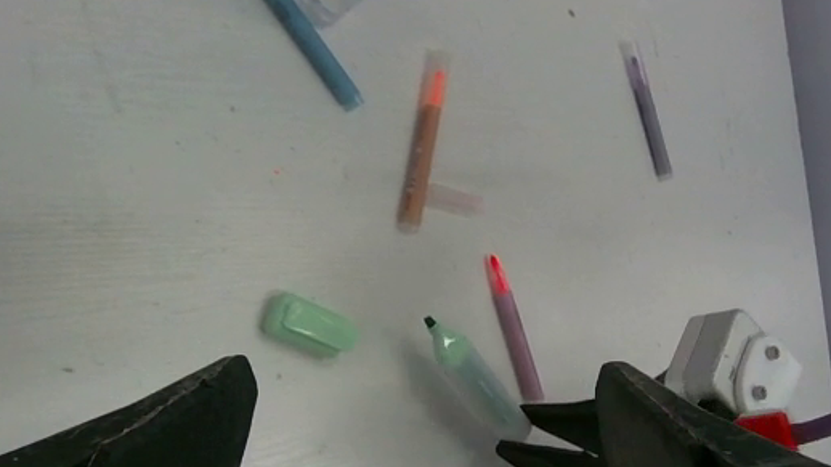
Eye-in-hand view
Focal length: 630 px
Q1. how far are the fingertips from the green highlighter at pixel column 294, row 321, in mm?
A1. 178

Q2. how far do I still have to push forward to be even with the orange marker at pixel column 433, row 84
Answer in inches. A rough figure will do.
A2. 11

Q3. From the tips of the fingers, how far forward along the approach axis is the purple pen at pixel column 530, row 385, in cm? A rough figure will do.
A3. 14

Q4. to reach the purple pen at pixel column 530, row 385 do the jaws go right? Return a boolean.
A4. True

